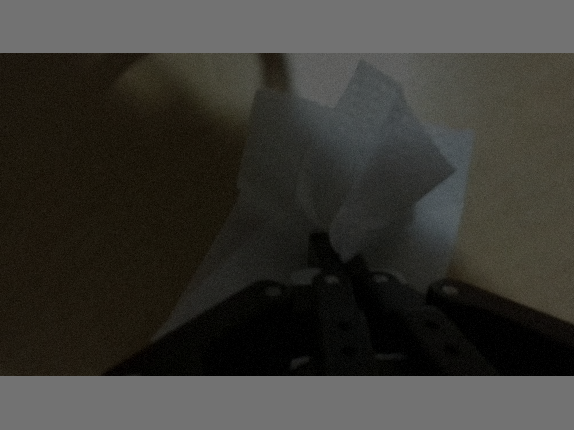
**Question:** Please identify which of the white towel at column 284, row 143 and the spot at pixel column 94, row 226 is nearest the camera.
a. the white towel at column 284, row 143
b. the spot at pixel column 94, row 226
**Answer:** a

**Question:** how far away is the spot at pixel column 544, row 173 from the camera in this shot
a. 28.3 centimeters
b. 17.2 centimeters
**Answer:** b

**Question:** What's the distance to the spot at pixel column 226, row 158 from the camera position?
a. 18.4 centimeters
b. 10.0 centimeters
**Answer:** a

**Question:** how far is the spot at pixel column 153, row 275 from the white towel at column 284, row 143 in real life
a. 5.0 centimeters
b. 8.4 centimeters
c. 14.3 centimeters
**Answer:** b

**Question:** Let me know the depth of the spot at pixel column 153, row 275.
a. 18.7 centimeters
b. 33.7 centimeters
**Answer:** a

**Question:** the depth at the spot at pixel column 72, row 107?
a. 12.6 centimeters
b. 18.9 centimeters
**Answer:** b

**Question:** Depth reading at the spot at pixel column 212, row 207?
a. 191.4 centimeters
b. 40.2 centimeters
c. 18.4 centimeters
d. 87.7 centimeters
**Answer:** c

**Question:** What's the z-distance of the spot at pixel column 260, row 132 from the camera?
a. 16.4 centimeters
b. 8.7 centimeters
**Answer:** a

